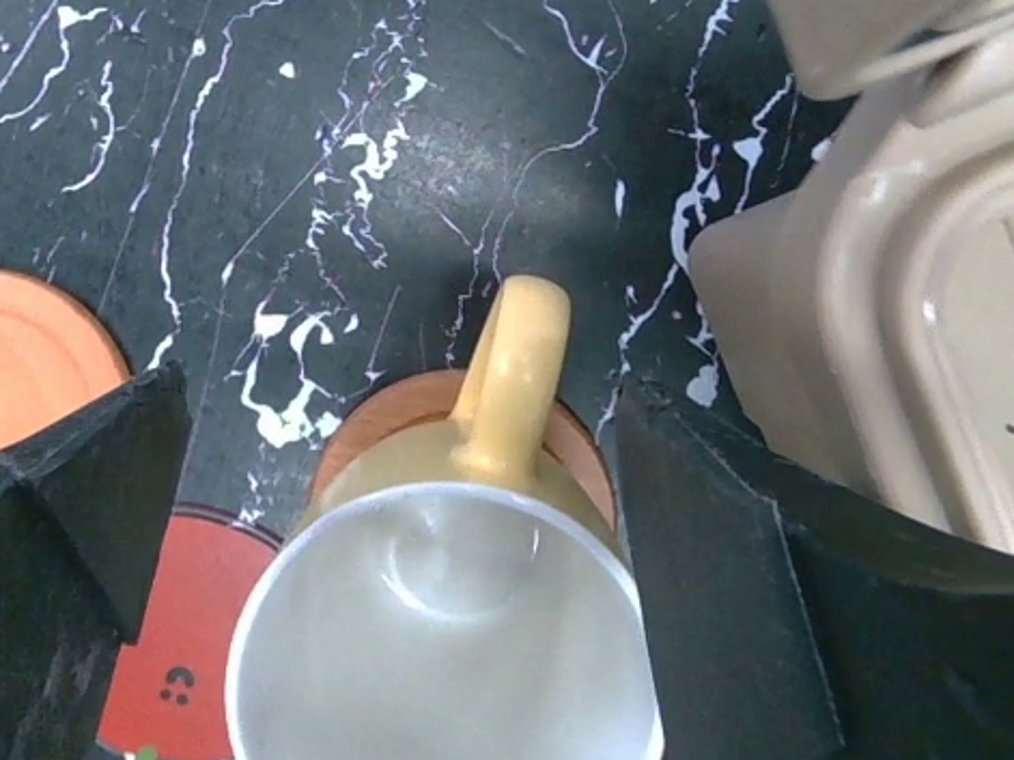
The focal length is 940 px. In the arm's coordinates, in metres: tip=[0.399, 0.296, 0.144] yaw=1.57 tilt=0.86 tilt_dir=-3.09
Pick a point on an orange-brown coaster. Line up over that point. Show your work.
Orange-brown coaster: at (405, 403)
Spot straight below the gripper: (438, 336)
Offset right in the picture ≈ -0.009 m
Offset up in the picture ≈ -0.019 m
Picture right, in the arm's axes = (cos(yaw), sin(yaw)) = (cos(1.57), sin(1.57)) = (0.001, 1.000)
Picture up, in the arm's axes = (-sin(yaw), cos(yaw)) = (-1.000, 0.001)
Move = offset right * picture right + offset up * picture up = -0.009 * (0.001, 1.000) + (-0.019) * (-1.000, 0.001) = (0.019, -0.009) m
Goal = tip + move = (0.399, 0.296) + (0.019, -0.009) = (0.418, 0.287) m
Length of the move = sqrt(0.019^2 + (-0.009)^2) = 0.021 m
Lined up before moving (within 0.02 m)? 0.021 >= 0.02, so no
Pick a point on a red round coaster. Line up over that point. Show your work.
Red round coaster: at (164, 705)
Spot straight below the gripper: (438, 336)
Offset right in the picture ≈ -0.084 m
Offset up in the picture ≈ -0.111 m
Picture right, in the arm's axes = (cos(yaw), sin(yaw)) = (cos(1.57), sin(1.57)) = (0.001, 1.000)
Picture up, in the arm's axes = (-sin(yaw), cos(yaw)) = (-1.000, 0.001)
Move = offset right * picture right + offset up * picture up = -0.084 * (0.001, 1.000) + (-0.111) * (-1.000, 0.001) = (0.111, -0.084) m
Goal = tip + move = (0.399, 0.296) + (0.111, -0.084) = (0.510, 0.212) m
Length of the move = sqrt(0.111^2 + (-0.084)^2) = 0.139 m
Lined up before moving (within 0.02 m)? 0.139 >= 0.02, so no
